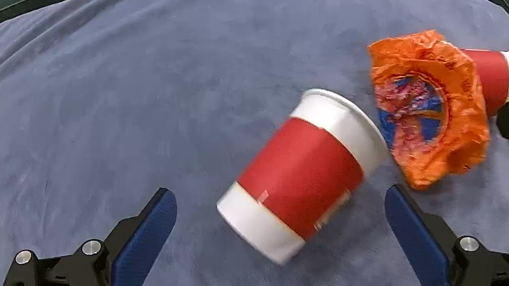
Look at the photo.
Width-wise, the red paper cup at <328, 147> comes in at 0.052 m.
The orange plastic bag sits 0.193 m from the camera.
